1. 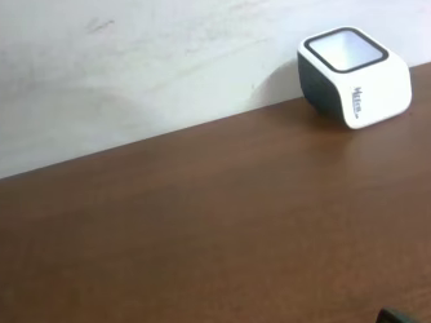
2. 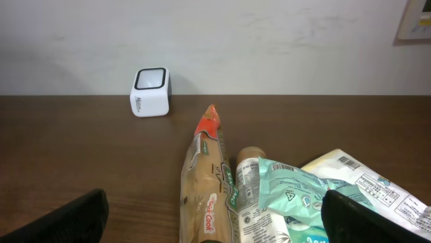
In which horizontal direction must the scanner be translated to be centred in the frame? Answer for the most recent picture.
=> right
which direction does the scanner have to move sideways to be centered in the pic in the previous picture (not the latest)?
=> left
